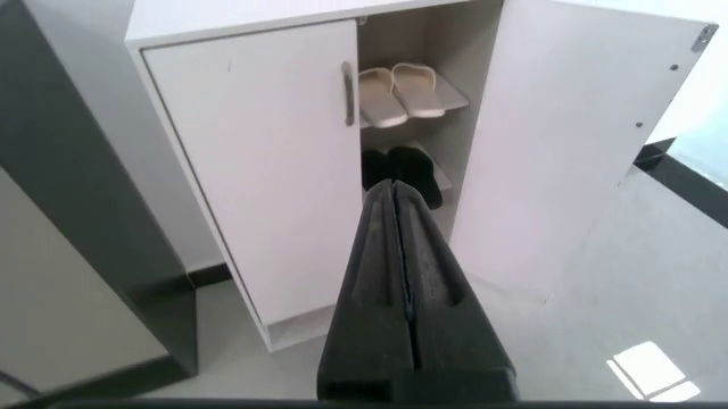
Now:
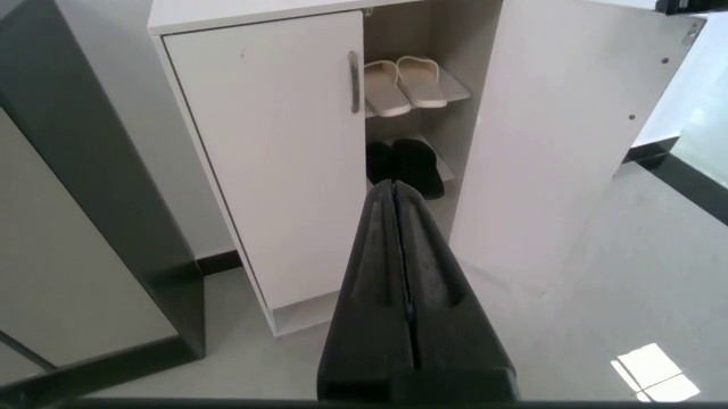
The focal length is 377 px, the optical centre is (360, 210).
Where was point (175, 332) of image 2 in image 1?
[165, 351]
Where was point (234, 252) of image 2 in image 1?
[224, 265]
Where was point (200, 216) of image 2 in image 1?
[191, 229]
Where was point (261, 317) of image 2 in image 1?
[254, 332]
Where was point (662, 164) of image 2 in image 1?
[659, 165]
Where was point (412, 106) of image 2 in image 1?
[408, 116]
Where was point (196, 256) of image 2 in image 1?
[187, 269]
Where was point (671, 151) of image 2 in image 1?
[668, 152]
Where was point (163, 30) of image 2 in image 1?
[142, 43]
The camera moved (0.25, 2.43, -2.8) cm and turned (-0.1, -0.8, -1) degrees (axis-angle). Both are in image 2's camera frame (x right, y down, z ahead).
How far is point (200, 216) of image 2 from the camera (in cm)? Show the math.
Match in image 1: (191, 229)
Lens distortion: small
With the camera's turn undone = (191, 229) rotated by (0.1, 0.8, 1) degrees = (197, 225)
Shift in y = 225 - 216 = 9 px, too small to triangulate
Depth ≈ 103.3 cm
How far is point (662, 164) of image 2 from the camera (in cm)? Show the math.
Match in image 1: (659, 165)
Lens distortion: small
With the camera's turn undone = (659, 165) rotated by (0.1, 0.8, 1) degrees = (668, 169)
Shift in x = 668 - 662 = 6 px, too small to triangulate
Depth ≈ 149.0 cm
